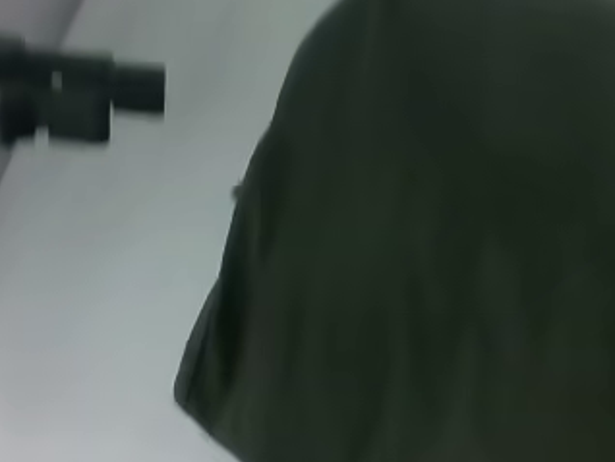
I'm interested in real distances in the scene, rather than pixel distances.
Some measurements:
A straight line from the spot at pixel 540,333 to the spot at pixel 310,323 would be 107 millimeters long.
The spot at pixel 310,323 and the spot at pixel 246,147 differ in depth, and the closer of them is the spot at pixel 310,323.
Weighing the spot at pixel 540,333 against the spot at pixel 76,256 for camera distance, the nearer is the spot at pixel 540,333.
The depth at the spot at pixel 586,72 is 398 millimeters.
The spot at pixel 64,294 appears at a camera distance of 680 millimeters.
